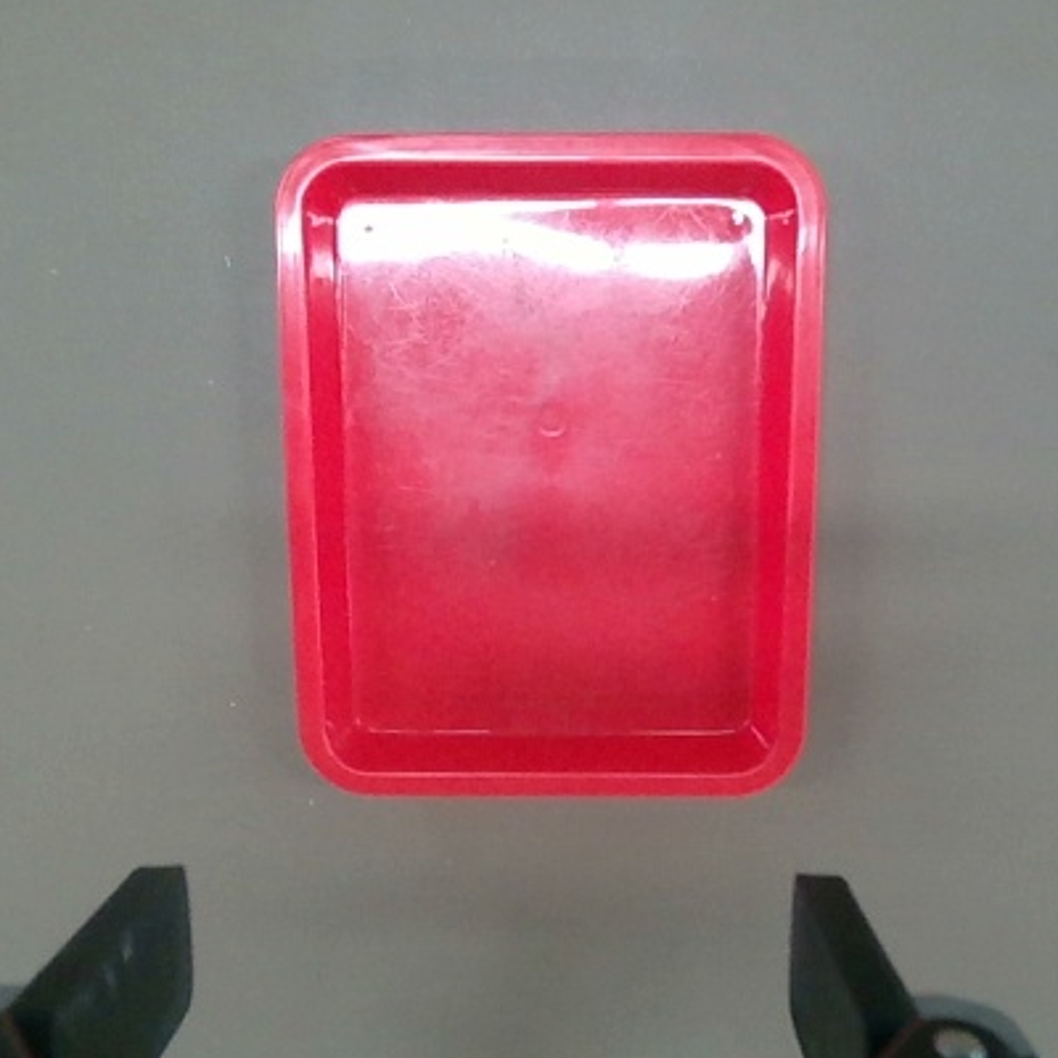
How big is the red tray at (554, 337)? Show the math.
Real size ≈ 32.9 cm
Edge pixels: (551, 136), (551, 792)
Size in the image = 792 − 136 = 656 px
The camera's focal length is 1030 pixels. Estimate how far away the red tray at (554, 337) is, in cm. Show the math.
Depth = focal length × real size / size in the image = 1030 × 32.9 / 656 = 51.7 cm
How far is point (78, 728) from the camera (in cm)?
56.8
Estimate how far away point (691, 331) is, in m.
0.526
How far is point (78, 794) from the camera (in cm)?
57.4
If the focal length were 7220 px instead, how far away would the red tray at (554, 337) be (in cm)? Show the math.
Depth = focal length × real size / size in the image = 7220 × 32.9 / 656 = 362.1 cm
